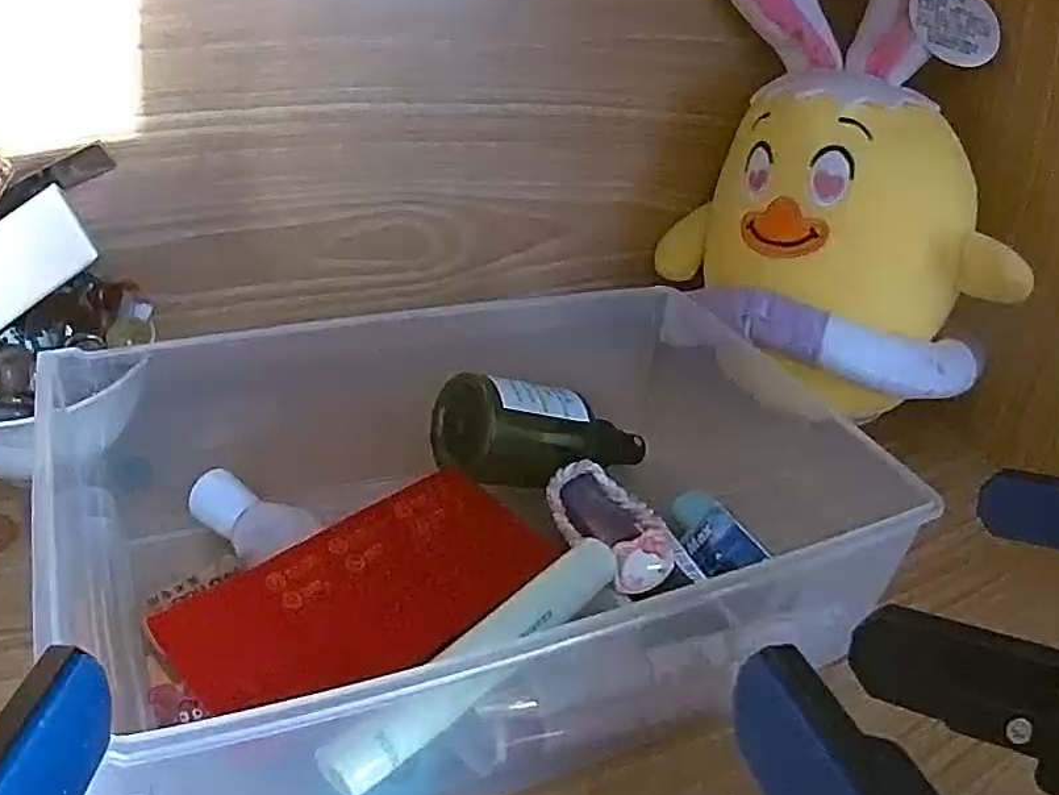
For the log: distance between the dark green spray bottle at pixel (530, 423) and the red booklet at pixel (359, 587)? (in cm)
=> about 9.4 centimetres
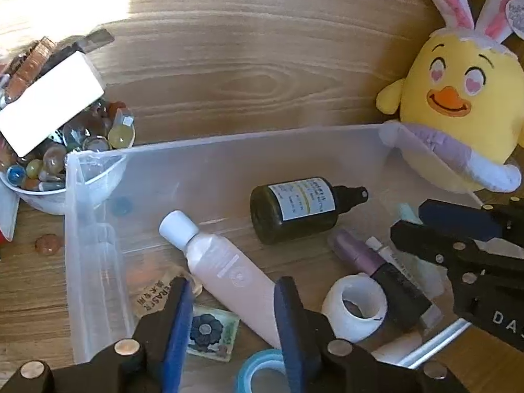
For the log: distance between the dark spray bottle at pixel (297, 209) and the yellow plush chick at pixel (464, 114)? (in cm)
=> about 19.7 centimetres
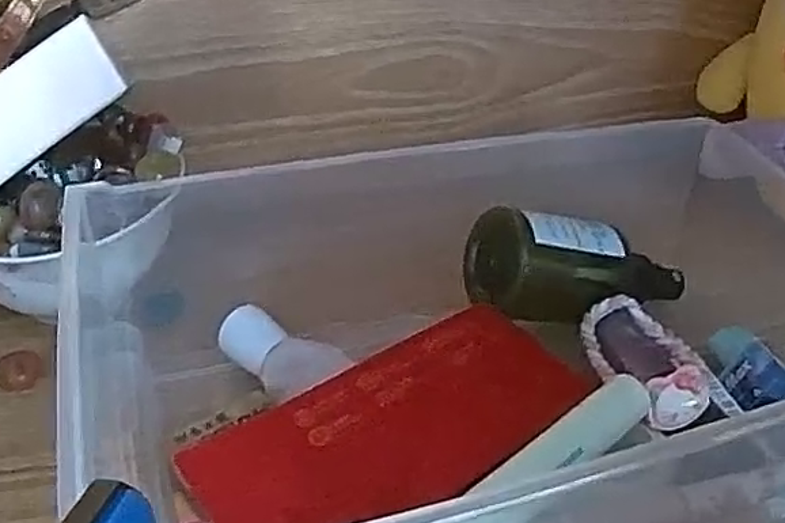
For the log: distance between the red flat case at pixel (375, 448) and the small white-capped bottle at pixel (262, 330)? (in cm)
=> about 7.6 centimetres
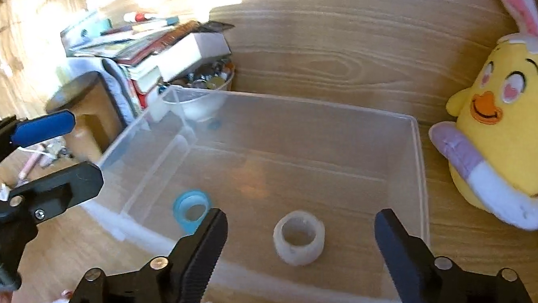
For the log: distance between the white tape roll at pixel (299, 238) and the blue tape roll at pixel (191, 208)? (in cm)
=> about 10.4 centimetres
